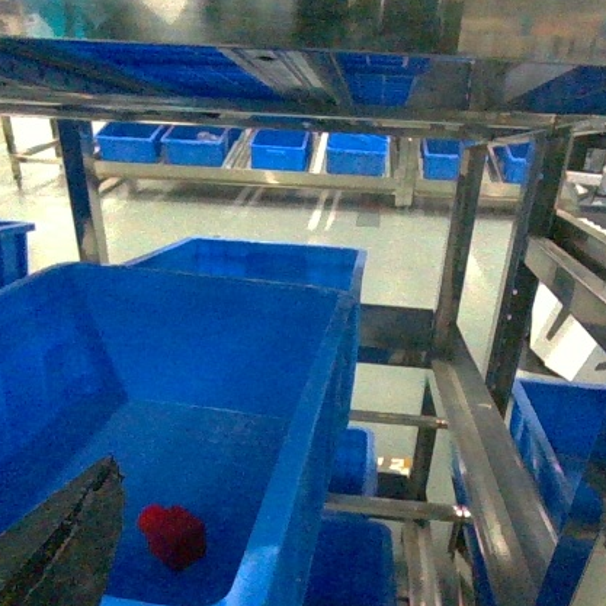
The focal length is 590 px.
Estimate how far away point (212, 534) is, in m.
0.498
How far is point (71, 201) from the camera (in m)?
1.023
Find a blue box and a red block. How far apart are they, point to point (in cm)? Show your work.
Blue box: pixel (317, 426), depth ≈ 37.9 cm
Red block: pixel (173, 535), depth ≈ 44.9 cm
Offset in the image plane ≈ 14.4 cm
Depth offset = 44.9 − 37.9 = 7.0 cm
Total distance = √(offset in the image plane² + depth offset²) = √(14.4² + 7.0²) = 16.0 cm
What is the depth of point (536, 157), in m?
0.877
